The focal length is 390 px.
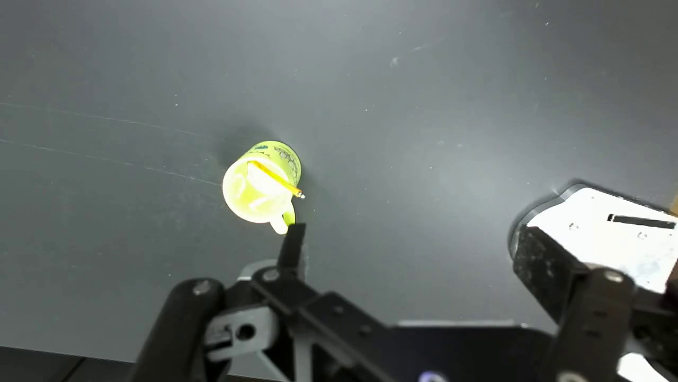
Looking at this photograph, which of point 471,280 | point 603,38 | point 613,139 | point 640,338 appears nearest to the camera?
point 640,338

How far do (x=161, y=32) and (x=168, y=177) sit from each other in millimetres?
205

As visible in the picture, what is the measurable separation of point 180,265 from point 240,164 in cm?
27.1

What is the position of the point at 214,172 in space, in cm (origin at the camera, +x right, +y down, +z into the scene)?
(-18.9, -3.1, 58.2)

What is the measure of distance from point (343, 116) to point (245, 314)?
0.457 metres

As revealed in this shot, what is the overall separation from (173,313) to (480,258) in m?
0.592

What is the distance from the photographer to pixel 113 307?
683mm

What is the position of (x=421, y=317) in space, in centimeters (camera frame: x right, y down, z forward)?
(13.9, 21.4, 66.9)

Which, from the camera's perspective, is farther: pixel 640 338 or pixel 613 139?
pixel 613 139

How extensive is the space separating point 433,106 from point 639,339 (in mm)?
452

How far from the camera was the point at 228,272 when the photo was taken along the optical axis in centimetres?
64.8

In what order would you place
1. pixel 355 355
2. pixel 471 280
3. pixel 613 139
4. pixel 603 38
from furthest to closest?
pixel 471 280, pixel 613 139, pixel 603 38, pixel 355 355

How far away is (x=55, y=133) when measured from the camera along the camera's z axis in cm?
56.9

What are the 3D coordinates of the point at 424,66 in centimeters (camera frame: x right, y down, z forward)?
(11.0, -16.8, 51.7)

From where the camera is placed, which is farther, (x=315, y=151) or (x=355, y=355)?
(x=315, y=151)

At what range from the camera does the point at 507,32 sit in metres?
0.498

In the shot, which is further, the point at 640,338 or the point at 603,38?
the point at 603,38

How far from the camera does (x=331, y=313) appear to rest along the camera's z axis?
9.1 cm

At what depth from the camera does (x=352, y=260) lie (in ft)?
2.071

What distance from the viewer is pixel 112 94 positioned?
54.4 centimetres

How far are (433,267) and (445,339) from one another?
0.560 m

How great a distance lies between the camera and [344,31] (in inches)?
19.85

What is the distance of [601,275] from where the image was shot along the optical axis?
117 millimetres
